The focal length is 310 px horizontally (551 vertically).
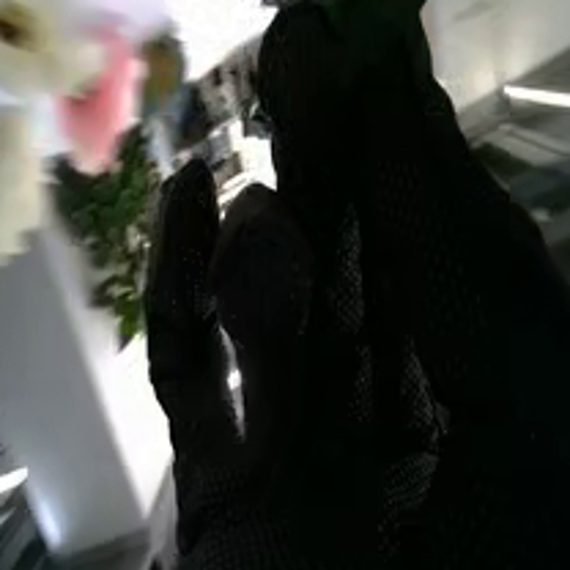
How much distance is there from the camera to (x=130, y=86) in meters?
0.185

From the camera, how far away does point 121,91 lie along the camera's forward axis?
0.181 metres

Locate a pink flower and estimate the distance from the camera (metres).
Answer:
(100, 100), 0.178 metres

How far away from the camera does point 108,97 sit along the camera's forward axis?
17.8 centimetres

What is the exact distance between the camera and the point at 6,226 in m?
0.209

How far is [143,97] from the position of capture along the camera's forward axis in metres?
0.248

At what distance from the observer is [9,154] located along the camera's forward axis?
203 mm

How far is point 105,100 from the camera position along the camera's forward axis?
178mm

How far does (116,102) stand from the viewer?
0.180 m
